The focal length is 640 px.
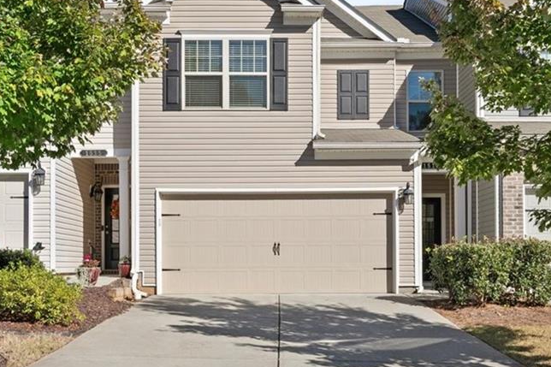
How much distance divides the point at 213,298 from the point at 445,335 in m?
5.30

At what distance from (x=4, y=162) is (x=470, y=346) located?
6.40 meters

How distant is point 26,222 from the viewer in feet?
44.9

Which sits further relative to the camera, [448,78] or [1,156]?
[448,78]

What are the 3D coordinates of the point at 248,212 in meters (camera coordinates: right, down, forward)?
(-0.58, 0.63, 13.90)

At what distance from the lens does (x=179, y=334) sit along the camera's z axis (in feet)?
30.0

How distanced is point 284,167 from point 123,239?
13.8 ft

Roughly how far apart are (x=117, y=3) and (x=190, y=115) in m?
5.75

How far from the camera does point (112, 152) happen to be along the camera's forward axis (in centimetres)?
1406

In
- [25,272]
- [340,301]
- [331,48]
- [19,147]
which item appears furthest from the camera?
[331,48]

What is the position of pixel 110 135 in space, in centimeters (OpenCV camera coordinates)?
(-362, -105, 1418)

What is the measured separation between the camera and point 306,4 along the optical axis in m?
13.8

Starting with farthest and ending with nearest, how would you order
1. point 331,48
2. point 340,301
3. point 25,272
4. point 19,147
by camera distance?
point 331,48, point 340,301, point 25,272, point 19,147

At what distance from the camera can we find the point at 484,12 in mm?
7454

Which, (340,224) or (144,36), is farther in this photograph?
(340,224)

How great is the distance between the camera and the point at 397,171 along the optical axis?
13.9m

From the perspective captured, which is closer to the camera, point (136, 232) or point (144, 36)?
point (144, 36)

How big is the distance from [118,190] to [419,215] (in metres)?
7.76

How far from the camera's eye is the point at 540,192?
22.8 feet

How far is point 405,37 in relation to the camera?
16.1 metres

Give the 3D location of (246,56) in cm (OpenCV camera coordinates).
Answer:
(-61, -269, 1392)

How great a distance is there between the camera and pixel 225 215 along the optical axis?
13917 millimetres

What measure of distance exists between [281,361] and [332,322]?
297 centimetres
